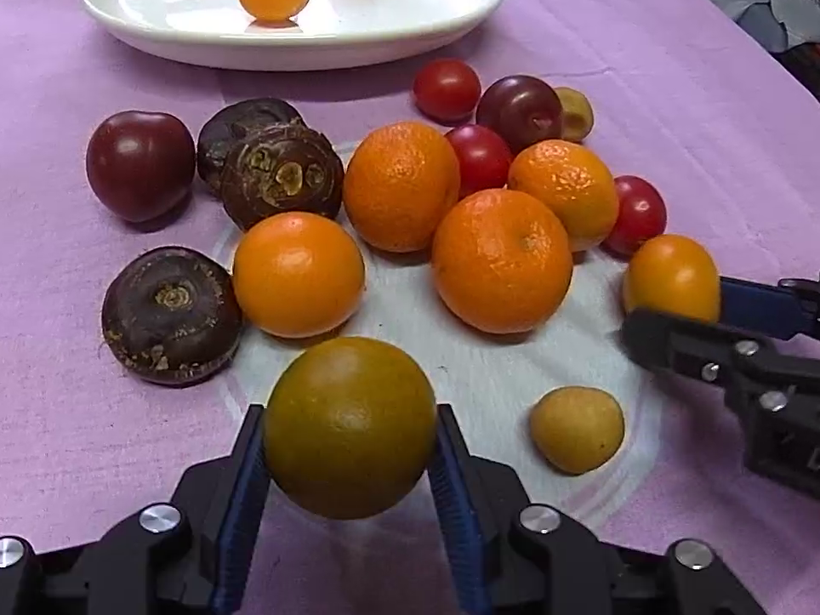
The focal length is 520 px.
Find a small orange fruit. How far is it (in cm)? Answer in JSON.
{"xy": [296, 267], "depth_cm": 14.2}
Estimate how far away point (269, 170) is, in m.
0.163
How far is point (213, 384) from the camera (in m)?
0.151
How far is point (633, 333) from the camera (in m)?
0.155
